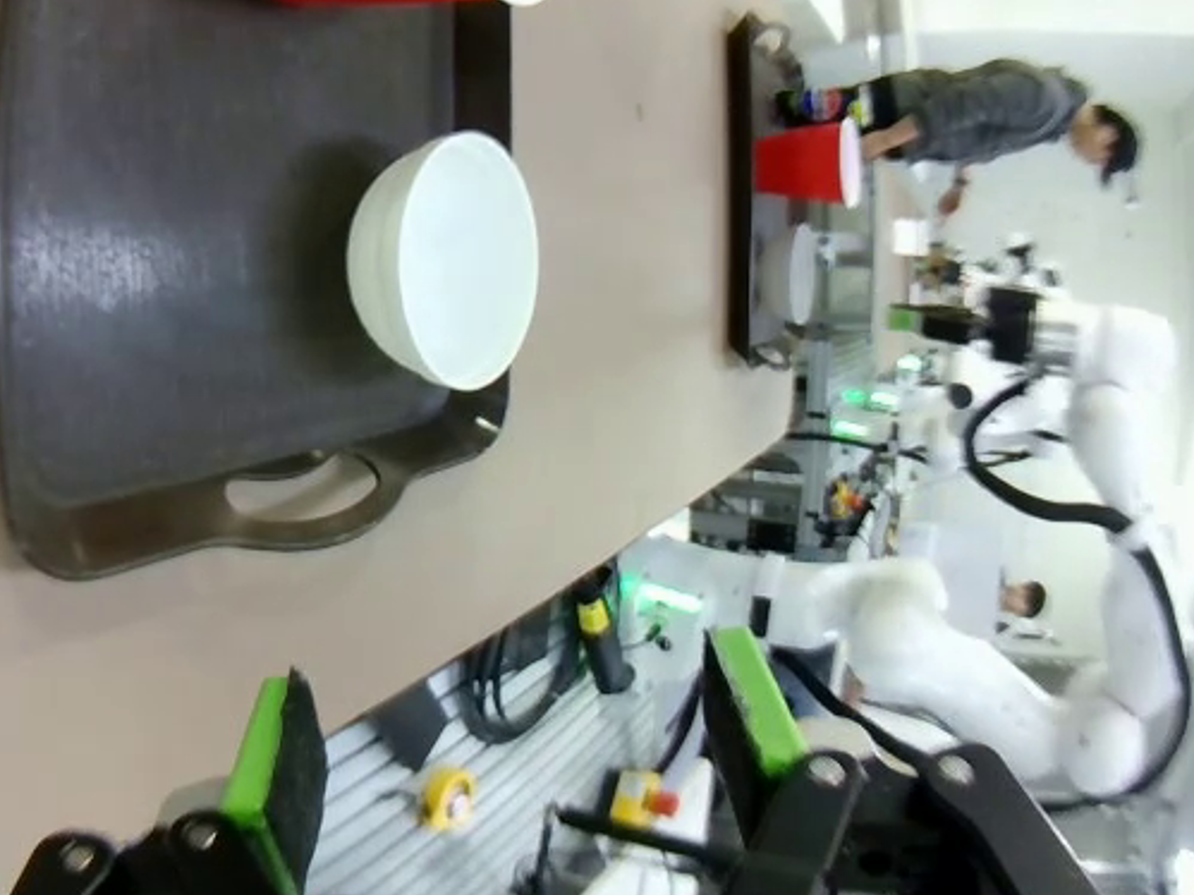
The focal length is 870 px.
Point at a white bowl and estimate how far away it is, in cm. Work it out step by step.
Pixel: (443, 230)
Edges: (442, 139), (442, 384)
Size in pixels = 384 - 139 = 245 px
True size ~ 10.1 cm
Depth = focal length * true size / size in pixels = 870 * 10.1 / 245 = 35.9 cm
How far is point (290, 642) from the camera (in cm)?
37.3
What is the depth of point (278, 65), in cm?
34.5
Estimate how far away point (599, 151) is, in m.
0.612
